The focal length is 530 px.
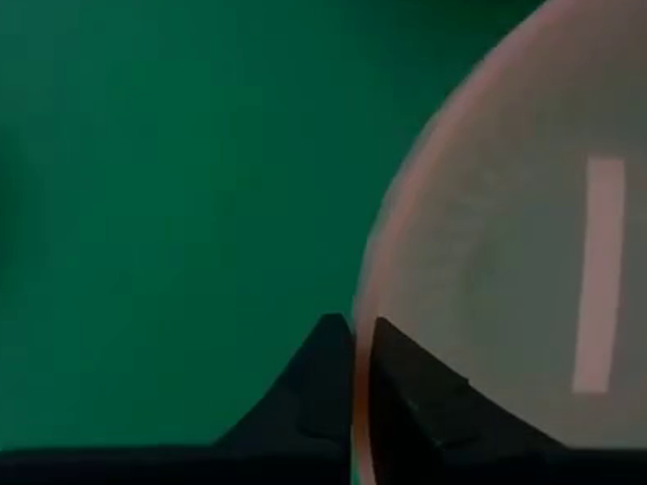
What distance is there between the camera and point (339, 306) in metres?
0.230

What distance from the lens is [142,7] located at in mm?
252

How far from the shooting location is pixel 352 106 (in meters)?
0.234

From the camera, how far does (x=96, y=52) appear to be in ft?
0.835

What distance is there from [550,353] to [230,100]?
0.175 m

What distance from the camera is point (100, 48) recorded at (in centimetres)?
25.4

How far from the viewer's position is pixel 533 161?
0.122m

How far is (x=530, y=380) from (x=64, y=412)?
21.4cm

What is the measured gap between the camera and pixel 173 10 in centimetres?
24.9

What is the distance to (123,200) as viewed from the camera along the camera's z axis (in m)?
0.248

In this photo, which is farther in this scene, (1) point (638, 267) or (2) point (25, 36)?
(2) point (25, 36)

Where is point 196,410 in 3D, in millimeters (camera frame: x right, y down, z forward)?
(-58, 76, 236)

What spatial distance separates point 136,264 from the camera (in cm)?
24.5

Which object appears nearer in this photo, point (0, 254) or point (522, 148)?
point (522, 148)

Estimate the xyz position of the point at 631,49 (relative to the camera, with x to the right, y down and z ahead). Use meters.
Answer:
(0.066, -0.041, 0.114)

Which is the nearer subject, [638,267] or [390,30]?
[638,267]

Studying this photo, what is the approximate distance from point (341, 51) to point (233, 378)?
15.3cm

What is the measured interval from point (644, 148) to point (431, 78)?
11.7 centimetres

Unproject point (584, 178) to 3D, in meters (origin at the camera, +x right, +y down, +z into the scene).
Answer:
(0.063, -0.015, 0.127)

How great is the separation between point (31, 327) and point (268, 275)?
0.395 ft

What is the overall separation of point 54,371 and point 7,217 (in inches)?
3.14
